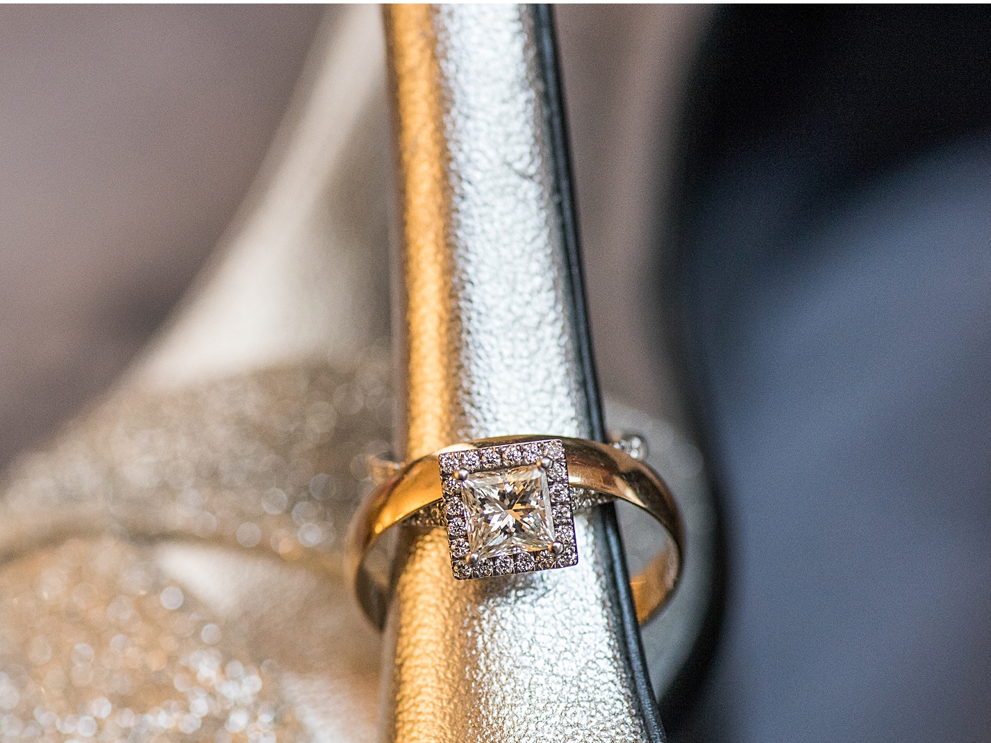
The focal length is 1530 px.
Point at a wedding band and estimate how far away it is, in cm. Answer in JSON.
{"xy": [514, 512], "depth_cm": 9.0}
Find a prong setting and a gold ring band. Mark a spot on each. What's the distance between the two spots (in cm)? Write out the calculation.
Prong setting: at (508, 508), depth: about 8.9 cm
Gold ring band: at (580, 475), depth: about 9.3 cm
Offset across the image: about 0.5 cm
Depth offset = 9.3 - 8.9 = 0.4 cm
Distance = sqrt(offset across the image^2 + depth offset^2) = sqrt(0.5^2 + 0.4^2) = 0.6 cm
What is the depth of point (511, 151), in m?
0.103
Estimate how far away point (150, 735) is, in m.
0.113
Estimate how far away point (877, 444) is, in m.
0.129
